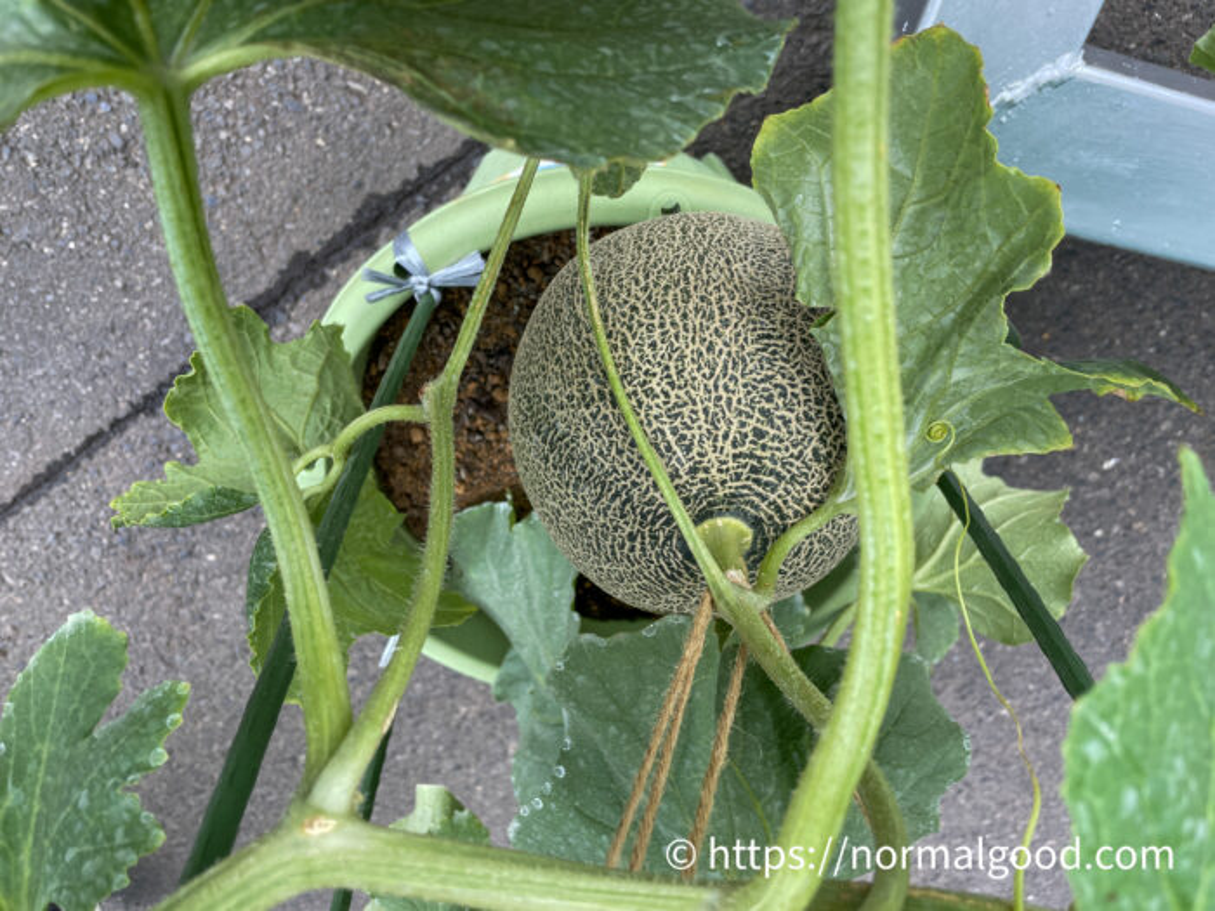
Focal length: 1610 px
- length estimate for the gray ribbon bow located at 422,275: 5.4 cm.
- the green melon fruit located at 688,406 width across: 13.8 cm.
- estimated width of the thick green vine located at 249,422: 0.9 cm.
